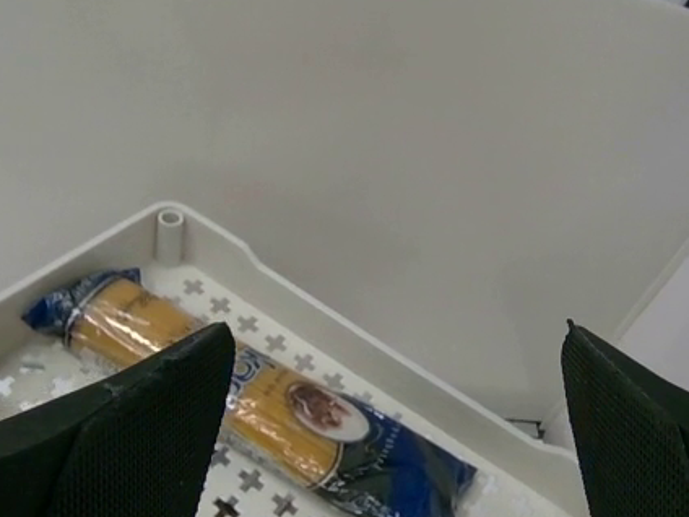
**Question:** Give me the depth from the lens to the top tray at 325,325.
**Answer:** 44.2 centimetres, roughly.

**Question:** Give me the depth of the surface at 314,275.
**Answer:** 64.5 centimetres, roughly.

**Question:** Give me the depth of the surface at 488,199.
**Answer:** 56.7 centimetres, roughly.

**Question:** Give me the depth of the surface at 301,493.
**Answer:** 38.4 centimetres, roughly.

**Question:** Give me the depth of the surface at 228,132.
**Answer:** 52.9 centimetres, roughly.

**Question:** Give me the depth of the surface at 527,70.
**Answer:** 47.9 centimetres, roughly.

